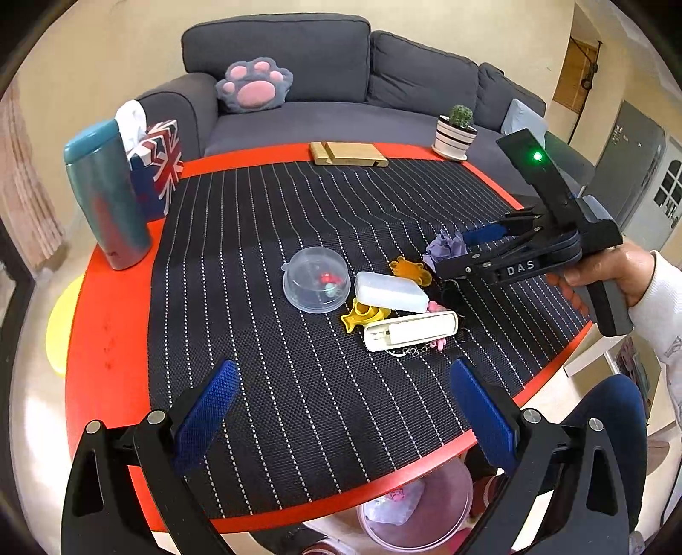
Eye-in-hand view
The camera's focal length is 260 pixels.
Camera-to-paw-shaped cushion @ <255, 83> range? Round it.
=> 66 cm.
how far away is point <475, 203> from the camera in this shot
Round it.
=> 39 cm.
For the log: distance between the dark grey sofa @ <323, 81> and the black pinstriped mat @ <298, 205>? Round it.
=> 92 cm.
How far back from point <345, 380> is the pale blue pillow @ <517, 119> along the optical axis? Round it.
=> 84 cm.
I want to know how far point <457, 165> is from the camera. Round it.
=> 50 cm.
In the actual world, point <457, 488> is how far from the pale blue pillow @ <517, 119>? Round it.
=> 170 cm.
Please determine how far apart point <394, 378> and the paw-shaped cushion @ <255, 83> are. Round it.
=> 97 cm.
